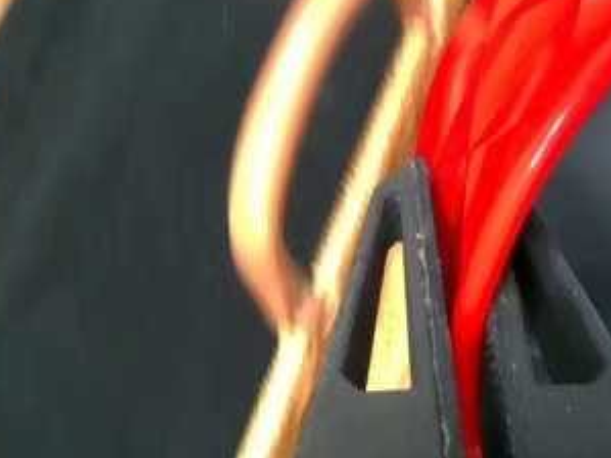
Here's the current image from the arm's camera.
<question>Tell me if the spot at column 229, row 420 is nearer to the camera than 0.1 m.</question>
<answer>no</answer>
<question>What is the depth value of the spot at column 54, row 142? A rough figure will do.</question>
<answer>Relative to the camera, the spot at column 54, row 142 sits at a depth of 29 cm.</answer>
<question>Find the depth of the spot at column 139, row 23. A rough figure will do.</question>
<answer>The range from the camera to the spot at column 139, row 23 is 30 cm.</answer>
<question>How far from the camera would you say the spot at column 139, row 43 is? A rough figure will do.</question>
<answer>The spot at column 139, row 43 appears at a camera distance of 30 cm.</answer>
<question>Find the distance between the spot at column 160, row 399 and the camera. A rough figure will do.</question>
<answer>In this image, the depth of the spot at column 160, row 399 is roughly 27 cm.</answer>
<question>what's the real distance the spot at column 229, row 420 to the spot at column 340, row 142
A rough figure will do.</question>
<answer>The spot at column 340, row 142 lies at a distance from the spot at column 229, row 420 of about 12 cm.</answer>
